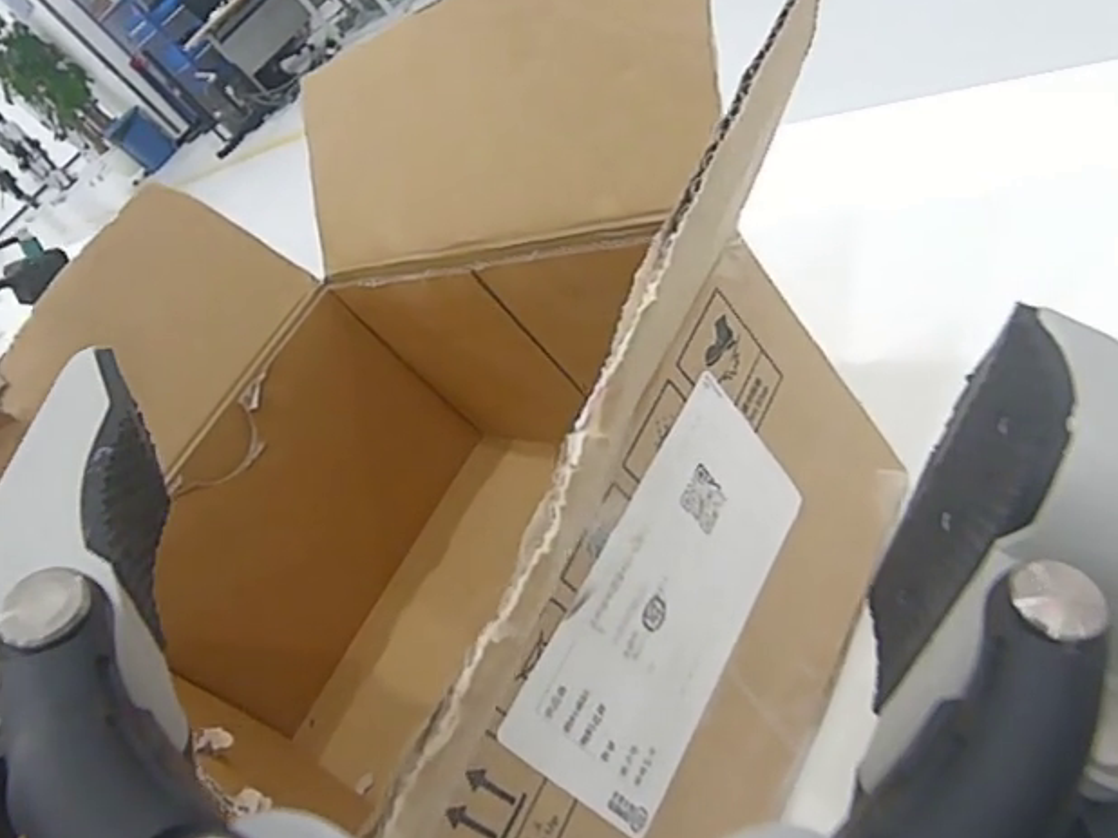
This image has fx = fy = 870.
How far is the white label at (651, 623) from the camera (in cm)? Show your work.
Physical span ~ 12.6 cm
Opposite edges: (568, 790), (750, 425)
Span in pixels = sqrt((750 - 568)**2 + (790 - 425)**2) = 408 px
Depth = focal length * physical span / span in pixels = 870 * 12.6 / 408 = 26.9 cm
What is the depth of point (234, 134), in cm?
536.3
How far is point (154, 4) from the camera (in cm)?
515.2
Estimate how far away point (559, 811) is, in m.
0.238
